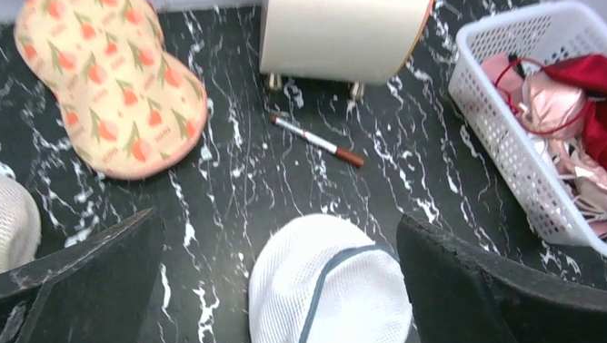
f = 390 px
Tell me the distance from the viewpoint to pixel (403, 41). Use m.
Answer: About 0.437 m from the camera.
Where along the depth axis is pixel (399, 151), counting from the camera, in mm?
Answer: 574 mm.
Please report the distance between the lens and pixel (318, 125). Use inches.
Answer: Approximately 22.2 in.
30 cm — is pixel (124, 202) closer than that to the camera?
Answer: No
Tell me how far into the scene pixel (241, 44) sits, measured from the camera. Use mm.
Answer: The camera is 595 mm from pixel (241, 44).
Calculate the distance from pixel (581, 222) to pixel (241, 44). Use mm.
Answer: Around 500 mm.
